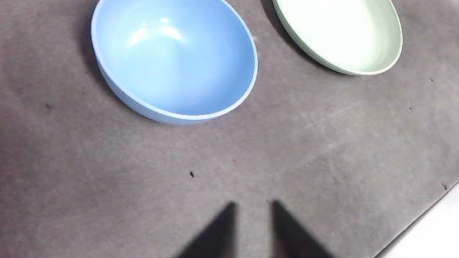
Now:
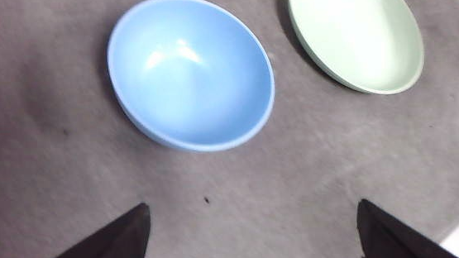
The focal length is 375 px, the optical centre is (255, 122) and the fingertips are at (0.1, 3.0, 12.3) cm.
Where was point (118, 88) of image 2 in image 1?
[102, 61]
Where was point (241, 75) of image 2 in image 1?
[224, 54]
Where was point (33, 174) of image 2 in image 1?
[15, 146]
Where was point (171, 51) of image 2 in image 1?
[155, 29]
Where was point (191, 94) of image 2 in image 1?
[175, 71]
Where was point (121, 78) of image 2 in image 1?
[106, 52]
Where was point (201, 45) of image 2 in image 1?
[185, 24]
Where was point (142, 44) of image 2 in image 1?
[126, 20]
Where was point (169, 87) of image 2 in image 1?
[153, 63]
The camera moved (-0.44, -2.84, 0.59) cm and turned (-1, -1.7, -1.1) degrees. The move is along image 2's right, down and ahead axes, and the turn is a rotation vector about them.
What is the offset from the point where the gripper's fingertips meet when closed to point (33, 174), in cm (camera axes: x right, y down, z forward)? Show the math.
In image 1: (15, 146)
Lens distortion: small
With the camera's turn undone = (15, 146) rotated by (1, 1.7, 1.1) degrees = (30, 135)
Parallax in y = 135 - 174 = -39 px
Pixels from centre = 135 - 122 = 13 px
Depth = (focal length × move down - pixels from centre × move ahead) / parallax = (375 × (-2.84) - 13 × 0.59) / (-39) = (-1065 - 7.67) / (-39) = -1072.67 / (-39) = 27.5 cm
Right of the camera = (x - centre x) × depth / focal length = (33 - 255) × 27.5 / 375 = -16.3 cm
Down from the camera = (y - centre y) × depth / focal length = (174 - 122) × 27.5 / 375 = 3.8 cm
From the fingertips = (right, down, depth) - fingertips = (-16.3, 3.8, 27.5) - (0.1, 3.0, 12.3) = (-16.4, 0.8, 15.2) cm
Between the fingers? no
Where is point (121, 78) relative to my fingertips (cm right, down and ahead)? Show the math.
In image 1: (106, 52)
Lens distortion: small
With the camera's turn undone = (106, 52) rotated by (1, 1.7, 1.1) degrees = (120, 43)
Parallax in y = 43 - 78 = -35 px
Pixels from centre = 43 - 122 = -79 px
Depth = (focal length × move down - pixels from centre × move ahead) / parallax = (375 × (-2.84) - (-79) × 0.59) / (-35) = (-1065 - (-46.61)) / (-35) = -1018.39 / (-35) = 29.1 cm
Right of the camera ≈ -10.3 cm
Down from the camera ≈ -3.3 cm
From the fingertips = (right, down, depth) - fingertips = (-10.3, -3.3, 29.1) - (0.1, 3.0, 12.3) = (-10.4, -6.3, 16.8) cm
Between the fingers? no
